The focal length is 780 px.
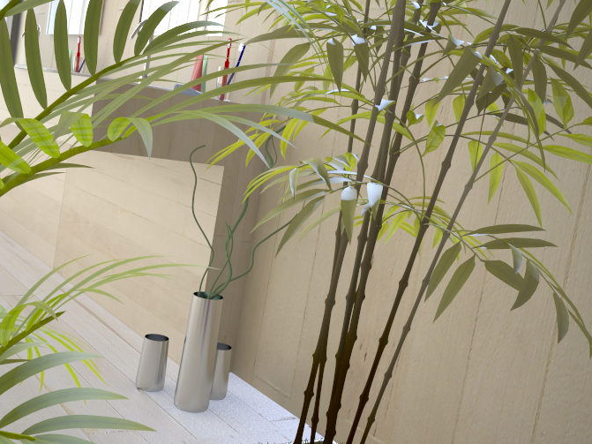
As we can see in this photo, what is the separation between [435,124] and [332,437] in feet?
1.54

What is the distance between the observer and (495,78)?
0.77 meters

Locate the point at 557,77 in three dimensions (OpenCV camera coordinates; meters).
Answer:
(0.49, -0.27, 1.46)

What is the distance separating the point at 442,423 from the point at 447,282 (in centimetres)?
29

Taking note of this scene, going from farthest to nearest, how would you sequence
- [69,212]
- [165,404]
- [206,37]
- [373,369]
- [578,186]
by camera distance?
1. [69,212]
2. [206,37]
3. [165,404]
4. [578,186]
5. [373,369]

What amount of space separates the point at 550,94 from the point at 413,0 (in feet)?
1.50

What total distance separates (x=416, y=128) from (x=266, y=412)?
0.83 meters

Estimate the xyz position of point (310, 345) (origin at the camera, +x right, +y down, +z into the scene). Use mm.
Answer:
(38, 316, 2006)

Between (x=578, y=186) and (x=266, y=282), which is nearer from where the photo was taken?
(x=578, y=186)

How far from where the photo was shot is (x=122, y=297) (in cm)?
262

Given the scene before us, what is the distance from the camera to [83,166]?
0.64 meters

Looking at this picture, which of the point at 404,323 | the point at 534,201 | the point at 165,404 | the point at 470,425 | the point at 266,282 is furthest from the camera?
the point at 266,282

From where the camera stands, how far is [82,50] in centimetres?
344

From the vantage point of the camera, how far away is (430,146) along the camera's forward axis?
1018 millimetres

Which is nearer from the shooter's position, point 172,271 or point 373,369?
point 373,369

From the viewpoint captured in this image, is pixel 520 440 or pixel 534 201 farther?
pixel 520 440

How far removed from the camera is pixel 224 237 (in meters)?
2.19

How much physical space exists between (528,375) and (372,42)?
2.84 ft

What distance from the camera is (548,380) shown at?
4.73ft

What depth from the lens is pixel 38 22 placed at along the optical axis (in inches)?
156

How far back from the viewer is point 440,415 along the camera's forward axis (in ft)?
5.40

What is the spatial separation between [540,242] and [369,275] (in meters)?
0.90

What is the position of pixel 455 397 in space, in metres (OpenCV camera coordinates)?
(0.33, 0.36, 1.62)
